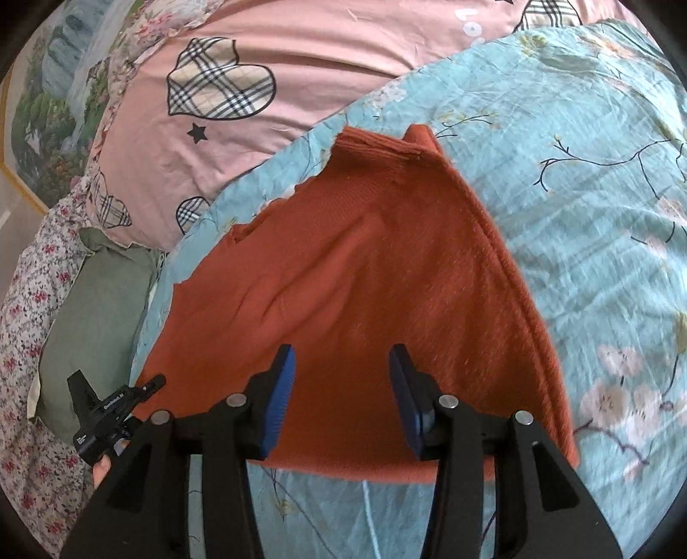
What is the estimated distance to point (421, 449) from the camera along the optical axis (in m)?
0.065

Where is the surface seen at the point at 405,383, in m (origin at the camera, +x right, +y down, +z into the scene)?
(0.023, 0.033, 0.088)

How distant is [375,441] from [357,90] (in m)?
0.418

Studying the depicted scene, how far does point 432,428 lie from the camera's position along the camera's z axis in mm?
69

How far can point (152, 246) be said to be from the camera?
0.598 metres

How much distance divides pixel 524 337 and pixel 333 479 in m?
0.137

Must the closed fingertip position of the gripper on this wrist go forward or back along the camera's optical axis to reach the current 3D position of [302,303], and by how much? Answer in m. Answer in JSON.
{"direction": "forward", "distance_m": 0.070}

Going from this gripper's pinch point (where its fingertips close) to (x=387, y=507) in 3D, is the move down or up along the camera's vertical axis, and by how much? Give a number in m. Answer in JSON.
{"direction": "down", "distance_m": 0.081}

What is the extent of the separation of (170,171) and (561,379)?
0.618 m

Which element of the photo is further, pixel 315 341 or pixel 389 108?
pixel 389 108

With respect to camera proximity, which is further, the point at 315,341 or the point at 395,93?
the point at 395,93

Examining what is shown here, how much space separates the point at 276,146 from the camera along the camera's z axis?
40.2cm

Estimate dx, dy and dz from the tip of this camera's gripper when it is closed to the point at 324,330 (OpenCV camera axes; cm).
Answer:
(-1.2, -0.8, 5.1)

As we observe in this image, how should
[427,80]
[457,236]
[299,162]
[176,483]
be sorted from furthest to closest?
[299,162] > [427,80] > [457,236] > [176,483]

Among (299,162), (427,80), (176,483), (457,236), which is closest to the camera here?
(176,483)

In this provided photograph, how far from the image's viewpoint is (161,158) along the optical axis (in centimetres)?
39.1

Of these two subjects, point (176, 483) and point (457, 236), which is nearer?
point (176, 483)

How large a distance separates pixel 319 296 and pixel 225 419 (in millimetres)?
135

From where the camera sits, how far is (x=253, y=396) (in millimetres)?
82

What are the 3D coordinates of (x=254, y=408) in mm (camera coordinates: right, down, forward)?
(-28, 38, 76)

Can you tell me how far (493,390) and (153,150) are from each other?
0.605 m

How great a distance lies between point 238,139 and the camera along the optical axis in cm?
38.1

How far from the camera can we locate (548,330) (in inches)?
4.07

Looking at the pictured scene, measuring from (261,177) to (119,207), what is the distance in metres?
0.447

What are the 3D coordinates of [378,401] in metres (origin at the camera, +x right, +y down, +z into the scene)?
(0.020, 0.060, 0.133)

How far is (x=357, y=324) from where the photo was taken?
167mm

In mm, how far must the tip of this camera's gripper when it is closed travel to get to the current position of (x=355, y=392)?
27
